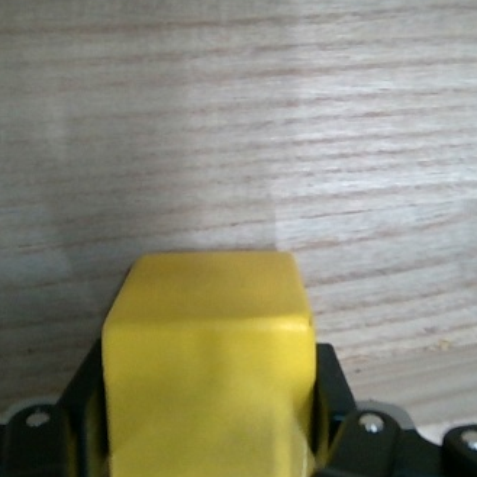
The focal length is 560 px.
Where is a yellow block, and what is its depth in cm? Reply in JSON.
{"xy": [208, 376], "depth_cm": 13.4}
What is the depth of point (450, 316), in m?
0.20
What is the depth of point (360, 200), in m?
0.19
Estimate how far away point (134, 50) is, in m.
0.17
